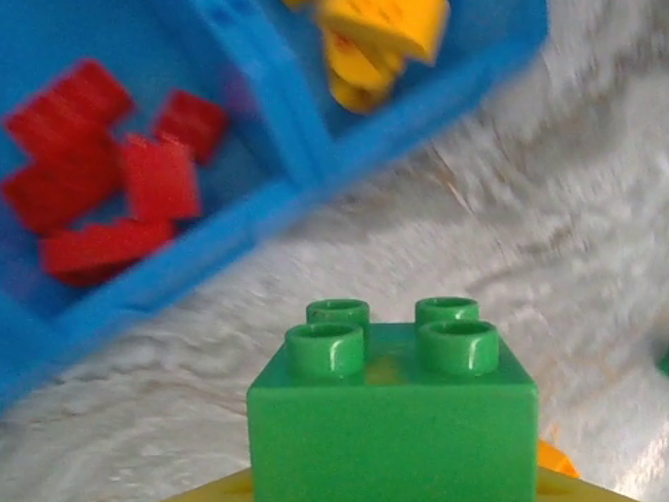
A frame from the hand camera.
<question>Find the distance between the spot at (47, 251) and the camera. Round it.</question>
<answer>That's 12 inches.</answer>
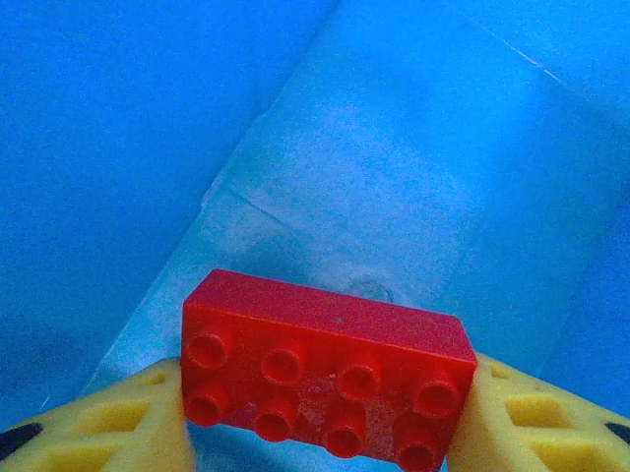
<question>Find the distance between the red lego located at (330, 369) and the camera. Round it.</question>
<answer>That's 3 inches.</answer>
